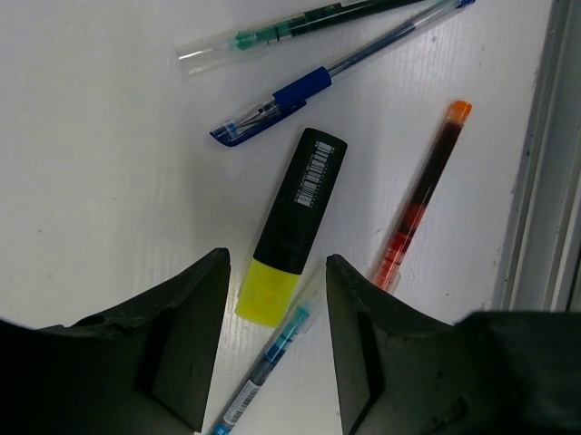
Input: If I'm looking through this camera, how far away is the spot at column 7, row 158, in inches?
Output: 7.0 inches.
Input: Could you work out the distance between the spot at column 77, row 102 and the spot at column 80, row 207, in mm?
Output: 53 millimetres.
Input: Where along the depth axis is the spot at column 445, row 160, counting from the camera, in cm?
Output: 18.9 centimetres.
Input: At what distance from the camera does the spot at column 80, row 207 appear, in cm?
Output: 18.5 centimetres.
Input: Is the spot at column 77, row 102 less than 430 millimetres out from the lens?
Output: Yes.
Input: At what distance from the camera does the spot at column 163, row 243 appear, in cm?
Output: 19.1 centimetres.
